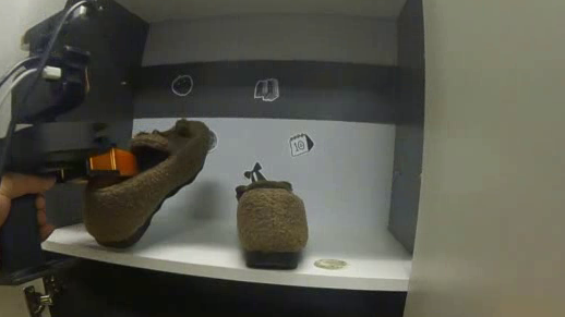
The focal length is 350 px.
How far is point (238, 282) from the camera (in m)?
0.653
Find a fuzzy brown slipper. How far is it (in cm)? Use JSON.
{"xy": [125, 200], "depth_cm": 34.0}
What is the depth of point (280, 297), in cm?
64.4
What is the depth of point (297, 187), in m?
0.623
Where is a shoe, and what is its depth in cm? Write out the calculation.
Location: (271, 217)
Edge pixels: (236, 217), (304, 215)
Apparent size = √((304 - 236)² + (217 - 215)²) = 68 px
True size ≈ 6.9 cm
Distance = focal length × true size / apparent size = 350 × 6.9 / 68 = 35.5 cm
